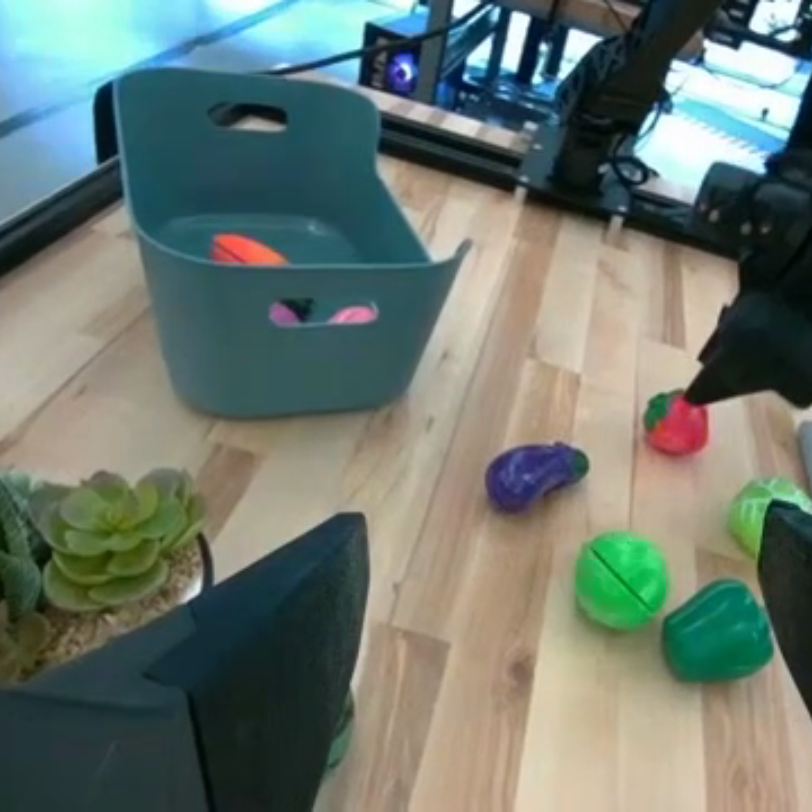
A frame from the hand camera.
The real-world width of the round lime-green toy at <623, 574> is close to 47 mm.
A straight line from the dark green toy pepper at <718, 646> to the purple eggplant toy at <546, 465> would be 139 mm long.
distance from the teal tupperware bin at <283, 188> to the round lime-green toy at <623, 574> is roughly 430 mm
